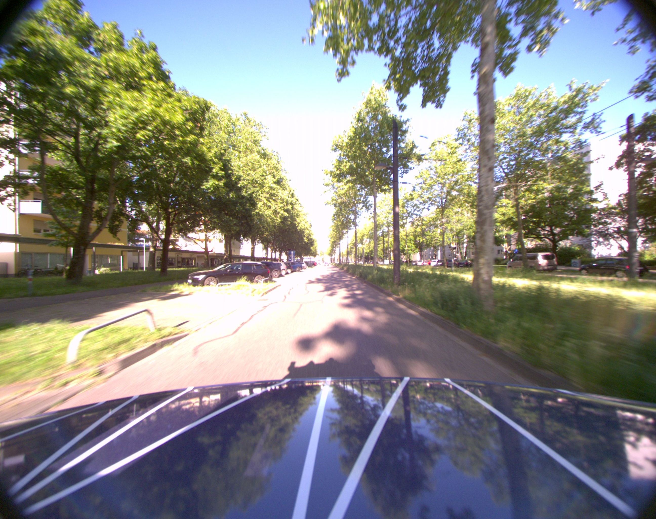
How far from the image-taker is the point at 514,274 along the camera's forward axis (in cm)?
1555

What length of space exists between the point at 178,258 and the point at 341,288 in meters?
40.2

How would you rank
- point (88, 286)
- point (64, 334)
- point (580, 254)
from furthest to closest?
1. point (580, 254)
2. point (88, 286)
3. point (64, 334)

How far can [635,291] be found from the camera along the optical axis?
359 inches

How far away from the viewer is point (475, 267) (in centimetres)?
525

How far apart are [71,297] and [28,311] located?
2.89 meters

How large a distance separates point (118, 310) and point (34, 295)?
4740mm

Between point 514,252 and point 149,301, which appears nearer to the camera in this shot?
point 149,301

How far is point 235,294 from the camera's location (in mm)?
10418

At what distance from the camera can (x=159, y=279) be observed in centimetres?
1576

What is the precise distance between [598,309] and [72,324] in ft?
37.2

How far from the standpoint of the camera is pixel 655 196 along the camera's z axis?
678 inches

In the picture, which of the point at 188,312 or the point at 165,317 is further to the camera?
the point at 188,312

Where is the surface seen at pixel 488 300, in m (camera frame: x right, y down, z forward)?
(3.47, 0.83, 5.03)

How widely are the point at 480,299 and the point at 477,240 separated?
1.33 metres

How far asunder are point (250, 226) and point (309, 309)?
16.2m

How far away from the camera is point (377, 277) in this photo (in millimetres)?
12791

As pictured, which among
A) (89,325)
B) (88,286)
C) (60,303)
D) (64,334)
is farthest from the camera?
(88,286)

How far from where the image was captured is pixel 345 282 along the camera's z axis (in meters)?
16.8

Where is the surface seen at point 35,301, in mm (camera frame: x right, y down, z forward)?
(-10710, 1437, 8406)

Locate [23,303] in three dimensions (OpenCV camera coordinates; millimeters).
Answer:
(-10511, 1435, 7916)

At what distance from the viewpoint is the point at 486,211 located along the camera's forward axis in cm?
508

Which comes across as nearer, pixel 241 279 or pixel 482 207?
pixel 482 207
